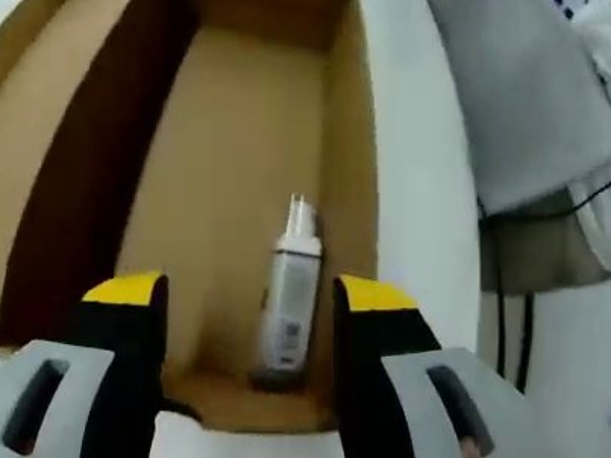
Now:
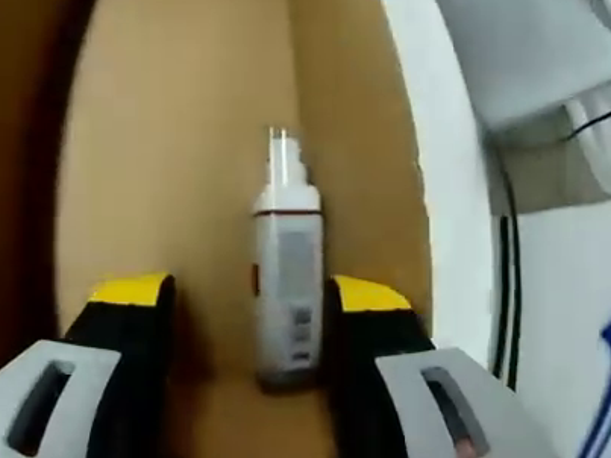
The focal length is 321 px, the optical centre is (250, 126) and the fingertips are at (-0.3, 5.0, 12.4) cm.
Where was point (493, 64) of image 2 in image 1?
[502, 152]
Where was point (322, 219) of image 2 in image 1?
[320, 262]
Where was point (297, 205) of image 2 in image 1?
[304, 250]
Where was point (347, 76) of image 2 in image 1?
[352, 160]
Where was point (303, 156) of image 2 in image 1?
[315, 216]
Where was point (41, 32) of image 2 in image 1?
[135, 95]
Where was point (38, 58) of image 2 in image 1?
[131, 114]
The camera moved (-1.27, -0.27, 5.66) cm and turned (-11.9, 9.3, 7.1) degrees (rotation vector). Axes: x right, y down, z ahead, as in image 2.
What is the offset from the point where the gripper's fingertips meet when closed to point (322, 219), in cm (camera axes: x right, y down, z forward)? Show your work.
Same point in image 1: (320, 262)
Lens distortion: too large to triangulate
Estimated depth ≈ 14.5 cm
Right of the camera ≈ 3.4 cm
Down from the camera ≈ 4.4 cm
Offset = (right, down, depth) - fingertips = (3.4, 4.4, 14.5) - (-0.3, 5.0, 12.4) = (3.7, -0.6, 2.1) cm
Between the fingers? no
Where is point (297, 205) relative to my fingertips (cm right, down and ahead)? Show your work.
Same point in image 1: (304, 250)
Lens distortion: small
With the camera's turn undone = (304, 250) rotated by (11.9, -9.3, -7.1) degrees = (260, 173)
Shift in x = 260 - 297 = -37 px
Pixels from centre = 260 - 250 = 10 px
Depth = (focal length * move right - pixels from centre * move ahead) / shift = (321 * (-1.27) - 10 * 5.66) / (-37) = (-407.67 - 56.6) / (-37) = -464.27 / (-37) = 12.5 cm
Right of the camera = (x - centre x) * depth / focal length = (297 - 250) * 12.5 / 321 = 1.8 cm
Down from the camera = (y - centre y) * depth / focal length = (205 - 126) * 12.5 / 321 = 3.1 cm
Offset = (right, down, depth) - fingertips = (1.8, 3.1, 12.5) - (-0.3, 5.0, 12.4) = (2.1, -1.9, 0.1) cm
Between the fingers? no
